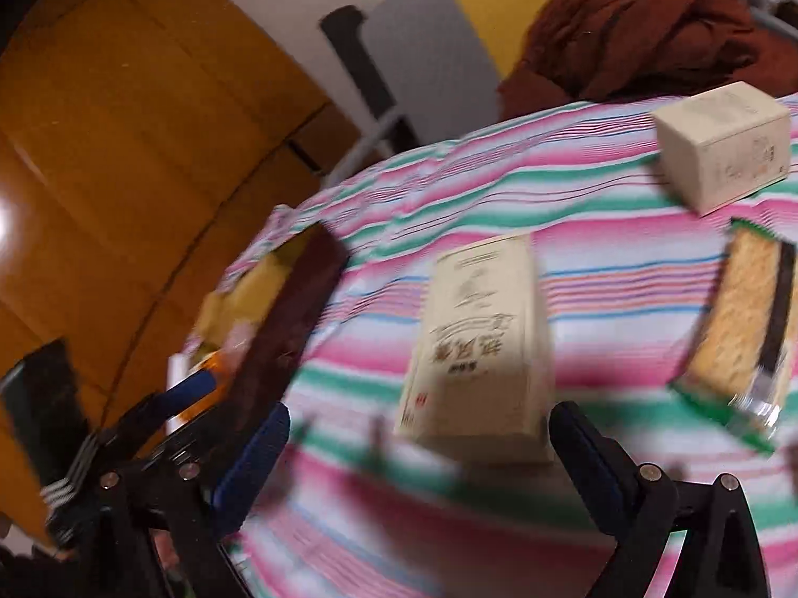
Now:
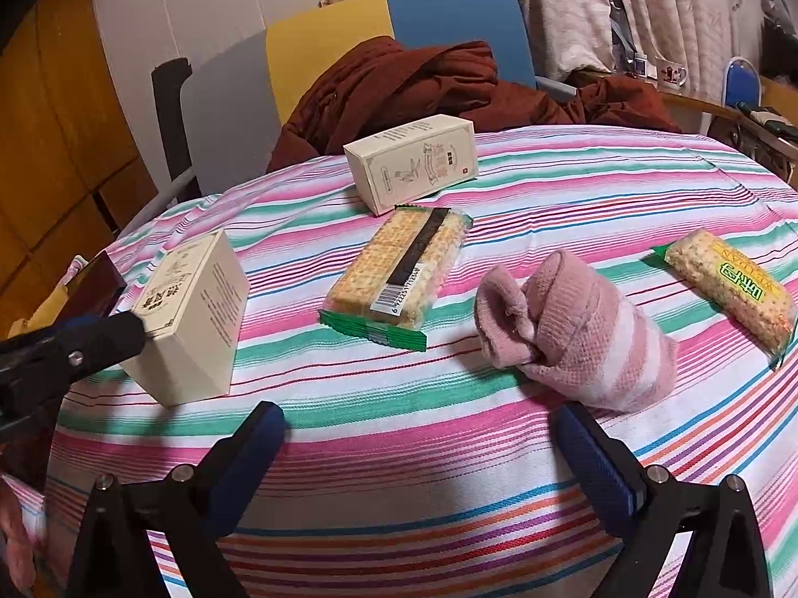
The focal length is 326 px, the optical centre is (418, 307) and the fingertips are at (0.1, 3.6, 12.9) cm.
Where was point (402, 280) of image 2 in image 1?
[771, 363]
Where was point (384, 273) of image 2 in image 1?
[752, 347]
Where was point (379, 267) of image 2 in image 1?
[744, 334]
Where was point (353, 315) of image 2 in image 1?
[715, 401]
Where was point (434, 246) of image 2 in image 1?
[794, 311]
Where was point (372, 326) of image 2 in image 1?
[734, 419]
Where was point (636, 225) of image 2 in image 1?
out of view
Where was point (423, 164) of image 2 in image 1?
[750, 158]
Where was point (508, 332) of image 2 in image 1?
out of view
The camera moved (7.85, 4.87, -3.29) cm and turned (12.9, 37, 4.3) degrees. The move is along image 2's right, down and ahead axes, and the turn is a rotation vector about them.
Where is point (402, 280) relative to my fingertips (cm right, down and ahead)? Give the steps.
In image 1: (771, 363)
Lens distortion: large, but it has little effect on this depth
Without the rotation = (771, 363) rotated by (-12.9, -37, -4.3) degrees = (488, 400)
Shift in y = 400 - 280 = 120 px
Pixels from centre = 400 - 307 = 93 px
Depth = (focal length * move down - pixels from centre * move ahead) / shift = (326 * 4.87 - 93 * (-3.29)) / 120 = (1587.62 - (-305.97)) / 120 = 1893.59 / 120 = 15.8 cm
Right of the camera = (x - centre x) * depth / focal length = (402 - 418) * 15.8 / 326 = -0.8 cm
Down from the camera = (y - centre y) * depth / focal length = (280 - 307) * 15.8 / 326 = -1.3 cm
Offset = (right, down, depth) - fingertips = (-0.8, -1.3, 15.8) - (0.1, 3.6, 12.9) = (-0.9, -4.9, 2.9) cm
Between the fingers? no
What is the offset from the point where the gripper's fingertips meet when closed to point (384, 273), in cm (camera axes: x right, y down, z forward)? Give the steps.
In image 1: (752, 347)
Lens distortion: large, but it has little effect on this depth
Without the rotation = (752, 347) rotated by (-12.9, -37, -4.3) degrees = (476, 390)
Shift in y = 390 - 273 = 117 px
Pixels from centre = 390 - 307 = 83 px
Depth = (focal length * move down - pixels from centre * move ahead) / shift = (326 * 4.87 - 83 * (-3.29)) / 117 = (1587.62 - (-273.07)) / 117 = 1860.69 / 117 = 15.9 cm
Right of the camera = (x - centre x) * depth / focal length = (384 - 418) * 15.9 / 326 = -1.7 cm
Down from the camera = (y - centre y) * depth / focal length = (273 - 307) * 15.9 / 326 = -1.7 cm
Offset = (right, down, depth) - fingertips = (-1.7, -1.7, 15.9) - (0.1, 3.6, 12.9) = (-1.8, -5.3, 3.0) cm
Between the fingers? no
